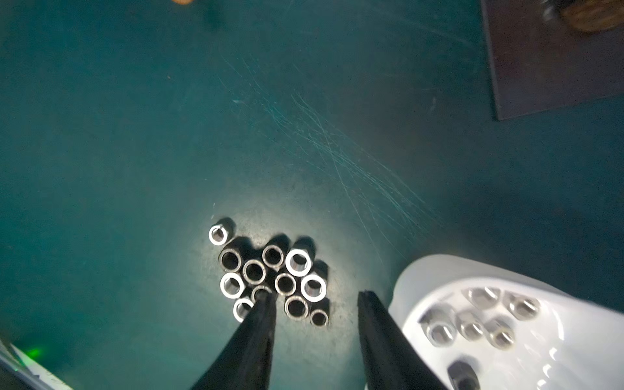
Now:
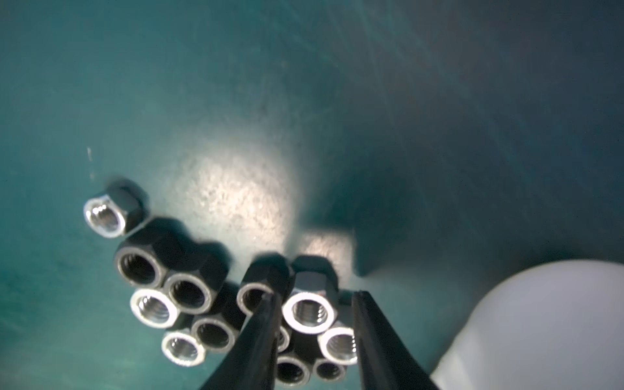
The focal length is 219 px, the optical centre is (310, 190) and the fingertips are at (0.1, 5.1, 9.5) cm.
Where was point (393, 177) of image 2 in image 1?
[349, 215]
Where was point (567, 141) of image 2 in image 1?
[418, 200]
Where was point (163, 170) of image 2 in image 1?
[245, 213]
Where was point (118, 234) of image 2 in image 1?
[222, 243]
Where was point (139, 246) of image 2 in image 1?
[232, 248]
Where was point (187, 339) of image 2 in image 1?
[246, 303]
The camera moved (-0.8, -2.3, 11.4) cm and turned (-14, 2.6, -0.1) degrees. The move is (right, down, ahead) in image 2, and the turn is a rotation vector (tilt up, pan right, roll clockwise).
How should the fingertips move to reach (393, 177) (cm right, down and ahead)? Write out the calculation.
Match in image 1: (349, 215)
Lens distortion: small
Without the rotation = (349, 215) rotated by (14, -2.6, 0.1) degrees = (339, 161)
Shift in x = 339 - 393 = -54 px
Pixels from centre = 339 - 310 = 29 px
Depth = (focal length * move right - pixels from centre * move ahead) / shift = (219 * (-0.8) - 29 * 11.4) / (-54) = (-175.2 - 330.6) / (-54) = -505.8 / (-54) = 9.4 cm
Right of the camera = (x - centre x) * depth / focal length = (393 - 310) * 9.4 / 219 = 3.6 cm
Down from the camera = (y - centre y) * depth / focal length = (177 - 190) * 9.4 / 219 = -0.6 cm
From the fingertips = (right, down, depth) - fingertips = (3.6, -0.6, 9.4) - (0.1, 5.1, 9.5) = (3.5, -5.7, -0.1) cm
Is that point where the fingertips would close? no
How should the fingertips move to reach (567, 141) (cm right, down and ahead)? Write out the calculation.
Match in image 1: (418, 200)
Lens distortion: small
Without the rotation = (418, 200) rotated by (14, -2.6, 0.1) degrees = (408, 146)
Shift in x = 408 - 567 = -159 px
Pixels from centre = 408 - 310 = 98 px
Depth = (focal length * move right - pixels from centre * move ahead) / shift = (219 * (-0.8) - 98 * 11.4) / (-159) = (-175.2 - 1117.2) / (-159) = -1292.4 / (-159) = 8.1 cm
Right of the camera: about 9.6 cm
Down from the camera: about -1.7 cm
From the fingertips = (right, down, depth) - fingertips = (9.6, -1.7, 8.1) - (0.1, 5.1, 9.5) = (9.5, -6.8, -1.4) cm
Is that point where the fingertips would close? no
